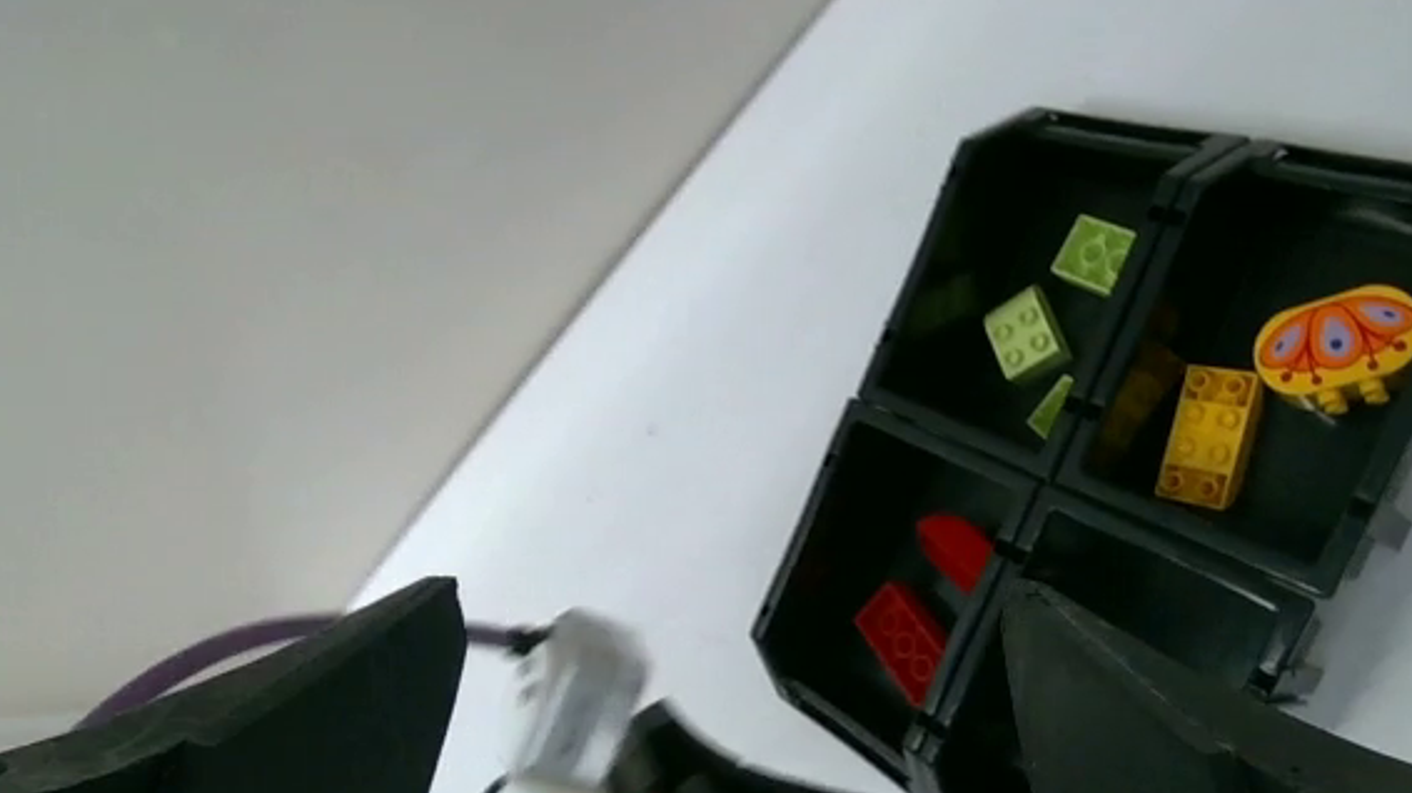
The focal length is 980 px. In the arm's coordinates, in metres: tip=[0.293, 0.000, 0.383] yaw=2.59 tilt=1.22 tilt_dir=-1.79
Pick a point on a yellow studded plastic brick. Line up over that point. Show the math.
Yellow studded plastic brick: at (1221, 405)
Going straight down, the gripper lands at: (1287, 662)
Offset right in the picture ≈ -0.031 m
Offset up in the picture ≈ 0.119 m
Picture right, in the arm's axes = (cos(yaw), sin(yaw)) = (cos(2.59), sin(2.59)) = (-0.852, 0.524)
Picture up, in the arm's axes = (-sin(yaw), cos(yaw)) = (-0.524, -0.852)
Move = offset right × picture right + offset up × picture up = -0.031 × (-0.852, 0.524) + 0.119 × (-0.524, -0.852) = (-0.036, -0.118) m
New position = tip + move = (0.293, 0.000) + (-0.036, -0.118) = (0.257, -0.118) m
Length of the move = √((-0.036)² + (-0.118)²) = 0.123 m
Lined up already (within 0.02 m)? 0.123 ≥ 0.02, so no
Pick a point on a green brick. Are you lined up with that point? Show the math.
Green brick: at (1098, 248)
Going straight down, the gripper lands at: (1287, 662)
Offset right in the picture ≈ -0.078 m
Offset up in the picture ≈ 0.209 m
Picture right, in the arm's axes = (cos(yaw), sin(yaw)) = (cos(2.59), sin(2.59)) = (-0.852, 0.524)
Picture up, in the arm's axes = (-sin(yaw), cos(yaw)) = (-0.524, -0.852)
Move = offset right × picture right + offset up × picture up = -0.078 × (-0.852, 0.524) + 0.209 × (-0.524, -0.852) = (-0.043, -0.219) m
New position = tip + move = (0.293, 0.000) + (-0.043, -0.219) = (0.250, -0.219) m
Length of the move = √((-0.043)² + (-0.219)²) = 0.223 m
Lined up (within 0.02 m)? 0.223 ≥ 0.02, so no
